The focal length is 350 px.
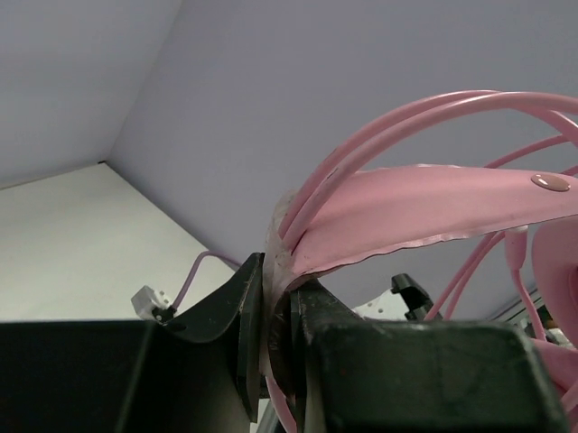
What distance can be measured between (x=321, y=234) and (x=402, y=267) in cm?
82.3

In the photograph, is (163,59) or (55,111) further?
(163,59)

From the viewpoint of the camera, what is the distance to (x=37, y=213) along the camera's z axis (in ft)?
2.362

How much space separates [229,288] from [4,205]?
80.4cm

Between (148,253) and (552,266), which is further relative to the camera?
(148,253)

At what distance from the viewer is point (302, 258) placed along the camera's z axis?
0.108m

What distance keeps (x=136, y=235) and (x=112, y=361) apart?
89.0 centimetres

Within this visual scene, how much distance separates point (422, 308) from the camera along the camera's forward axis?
1.709 feet

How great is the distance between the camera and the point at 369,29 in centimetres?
70.5

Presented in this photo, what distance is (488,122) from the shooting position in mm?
705

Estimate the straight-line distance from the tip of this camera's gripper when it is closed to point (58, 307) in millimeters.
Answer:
627

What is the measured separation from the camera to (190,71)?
837mm

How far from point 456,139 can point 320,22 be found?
1.225ft

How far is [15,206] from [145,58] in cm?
42.7

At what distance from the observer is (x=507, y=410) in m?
0.029

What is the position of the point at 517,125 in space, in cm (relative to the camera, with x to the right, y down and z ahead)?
(44.9, -19.0, 69.4)

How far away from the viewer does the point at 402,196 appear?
0.376ft

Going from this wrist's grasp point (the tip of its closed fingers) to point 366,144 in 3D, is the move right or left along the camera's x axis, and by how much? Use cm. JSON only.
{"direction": "right", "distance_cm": 3.2}

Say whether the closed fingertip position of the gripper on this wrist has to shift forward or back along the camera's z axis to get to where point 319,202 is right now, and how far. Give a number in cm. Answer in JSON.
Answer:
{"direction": "back", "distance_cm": 3.4}

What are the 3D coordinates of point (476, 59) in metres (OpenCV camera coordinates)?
(0.355, -0.311, 0.671)

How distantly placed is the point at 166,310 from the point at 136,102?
2.289ft

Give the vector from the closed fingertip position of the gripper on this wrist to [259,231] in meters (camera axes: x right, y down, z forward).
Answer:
(-0.079, 0.010, 0.790)

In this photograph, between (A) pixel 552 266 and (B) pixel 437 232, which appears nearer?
(B) pixel 437 232

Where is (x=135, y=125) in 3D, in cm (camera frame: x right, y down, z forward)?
(-41.1, -25.3, 92.6)

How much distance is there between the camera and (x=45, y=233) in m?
0.699

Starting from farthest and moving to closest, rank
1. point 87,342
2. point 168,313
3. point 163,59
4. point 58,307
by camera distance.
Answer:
point 163,59
point 58,307
point 168,313
point 87,342

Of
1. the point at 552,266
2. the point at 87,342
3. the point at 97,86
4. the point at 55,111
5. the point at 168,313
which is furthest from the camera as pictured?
the point at 97,86
